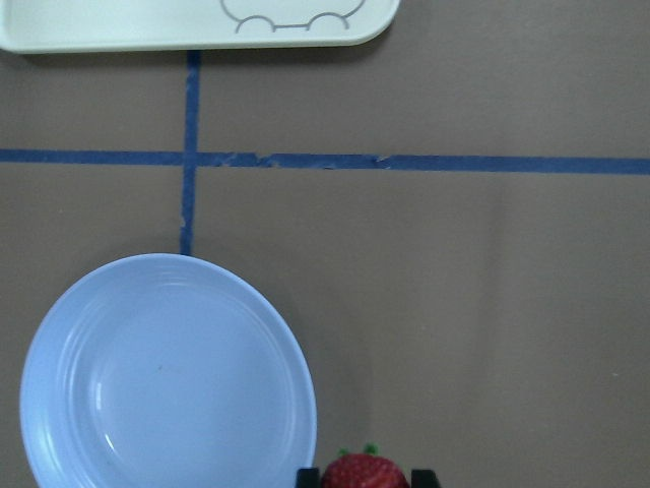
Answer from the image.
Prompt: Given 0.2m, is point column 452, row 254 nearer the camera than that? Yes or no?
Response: No

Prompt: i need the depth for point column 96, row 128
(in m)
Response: 0.340

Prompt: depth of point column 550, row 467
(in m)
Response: 0.285

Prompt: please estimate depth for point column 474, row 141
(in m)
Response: 0.299

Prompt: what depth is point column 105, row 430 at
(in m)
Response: 0.328

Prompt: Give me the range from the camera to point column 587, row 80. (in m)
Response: 0.288

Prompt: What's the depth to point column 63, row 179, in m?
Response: 0.343

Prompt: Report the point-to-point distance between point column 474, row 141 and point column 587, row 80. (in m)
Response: 0.076

